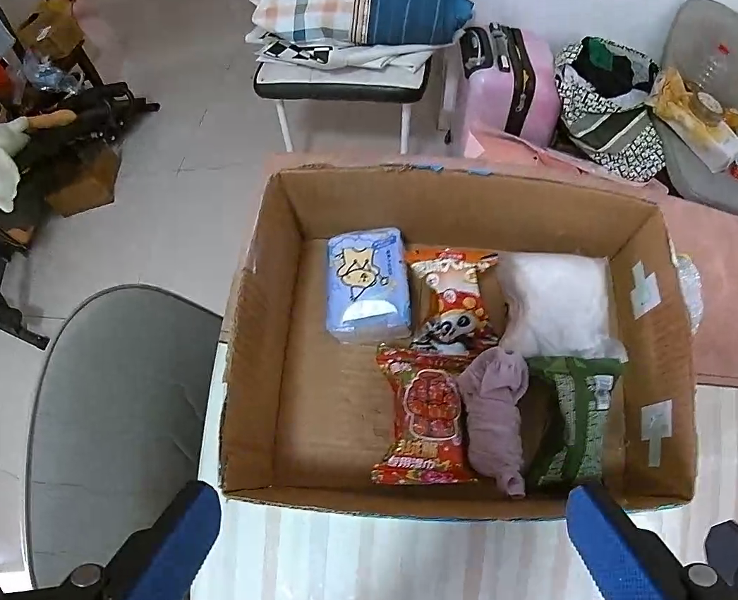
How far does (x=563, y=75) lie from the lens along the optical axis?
0.861m

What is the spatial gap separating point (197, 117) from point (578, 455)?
5.626 ft

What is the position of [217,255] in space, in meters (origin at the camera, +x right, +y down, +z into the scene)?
(-0.456, -0.141, 1.254)

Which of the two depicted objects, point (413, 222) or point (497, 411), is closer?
point (497, 411)

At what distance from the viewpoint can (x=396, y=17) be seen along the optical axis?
0.835 meters

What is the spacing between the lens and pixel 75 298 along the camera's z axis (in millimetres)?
1259

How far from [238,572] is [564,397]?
313 mm

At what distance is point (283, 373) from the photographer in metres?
0.371

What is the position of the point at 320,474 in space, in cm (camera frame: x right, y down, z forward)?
(-4.1, 14.2, 33.5)

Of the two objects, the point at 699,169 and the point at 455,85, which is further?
the point at 455,85

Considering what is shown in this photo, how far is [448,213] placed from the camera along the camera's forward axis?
37.0 cm

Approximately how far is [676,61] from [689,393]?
3.463 feet

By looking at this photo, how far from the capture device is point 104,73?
1802mm

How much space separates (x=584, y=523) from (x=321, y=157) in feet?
1.495

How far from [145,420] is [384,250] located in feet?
0.867

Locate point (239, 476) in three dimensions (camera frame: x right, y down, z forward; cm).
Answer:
(-9.0, 11.8, 26.8)

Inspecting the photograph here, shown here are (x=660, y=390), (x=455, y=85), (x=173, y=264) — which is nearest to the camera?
(x=660, y=390)

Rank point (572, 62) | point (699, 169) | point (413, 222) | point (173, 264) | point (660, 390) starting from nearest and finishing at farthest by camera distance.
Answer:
point (660, 390) < point (413, 222) < point (699, 169) < point (572, 62) < point (173, 264)

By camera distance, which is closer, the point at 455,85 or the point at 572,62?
the point at 572,62

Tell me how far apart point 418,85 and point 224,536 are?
0.949 m

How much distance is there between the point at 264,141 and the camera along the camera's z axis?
142.1 cm

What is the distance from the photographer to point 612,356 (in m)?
0.319

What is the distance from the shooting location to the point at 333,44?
0.892 meters
